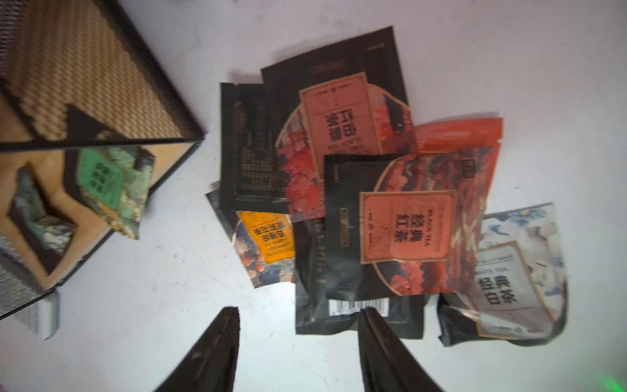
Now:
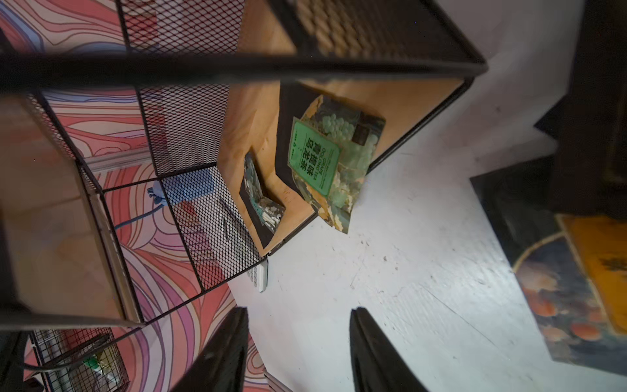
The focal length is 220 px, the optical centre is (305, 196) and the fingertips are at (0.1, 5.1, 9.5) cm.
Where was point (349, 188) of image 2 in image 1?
[135, 203]
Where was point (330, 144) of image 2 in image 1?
[116, 168]
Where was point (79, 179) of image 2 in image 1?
out of view
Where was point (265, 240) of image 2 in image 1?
[50, 266]
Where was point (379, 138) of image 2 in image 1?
[153, 168]
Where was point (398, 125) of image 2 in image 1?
[163, 160]
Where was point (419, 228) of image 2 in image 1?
[192, 228]
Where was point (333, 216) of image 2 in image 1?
[124, 226]
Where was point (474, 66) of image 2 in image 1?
[196, 136]
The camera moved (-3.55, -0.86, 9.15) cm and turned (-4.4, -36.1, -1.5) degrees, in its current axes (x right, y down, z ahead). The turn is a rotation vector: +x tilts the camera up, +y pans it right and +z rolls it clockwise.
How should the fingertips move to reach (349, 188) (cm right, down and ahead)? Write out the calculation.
In image 1: (135, 203)
Lens distortion: small
Corrected for the turn = (135, 203) rotated by (4.4, 36.1, 1.5) degrees = (299, 184)
Shift in x = 299 - 349 = -50 px
Pixels from centre = 299 - 305 = -6 px
Depth = (focal length * move right - pixels from centre * move ahead) / shift = (220 * (-3.55) - (-6) * 9.15) / (-50) = (-781 - (-54.9)) / (-50) = -726.1 / (-50) = 14.5 cm
Right of the camera = (x - centre x) * depth / focal length = (349 - 305) * 14.5 / 220 = 2.9 cm
Down from the camera = (y - centre y) * depth / focal length = (188 - 196) * 14.5 / 220 = -0.5 cm
From the fingertips = (right, down, depth) - fingertips = (2.9, -0.5, 14.5) - (0.1, 5.1, 9.5) = (2.8, -5.6, 5.0) cm
Between the fingers? no
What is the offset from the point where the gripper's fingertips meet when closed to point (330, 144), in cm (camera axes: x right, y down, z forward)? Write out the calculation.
In image 1: (116, 168)
Lens distortion: small
Corrected for the turn = (116, 168) rotated by (4.4, 36.1, 1.5) degrees = (287, 157)
Shift in x = 287 - 330 = -43 px
Pixels from centre = 287 - 305 = -18 px
Depth = (focal length * move right - pixels from centre * move ahead) / shift = (220 * (-3.55) - (-18) * 9.15) / (-43) = (-781 - (-164.7)) / (-43) = -616.3 / (-43) = 14.3 cm
Right of the camera: about 1.6 cm
Down from the camera: about -3.2 cm
From the fingertips = (right, down, depth) - fingertips = (1.6, -3.2, 14.3) - (0.1, 5.1, 9.5) = (1.5, -8.3, 4.8) cm
Between the fingers? no
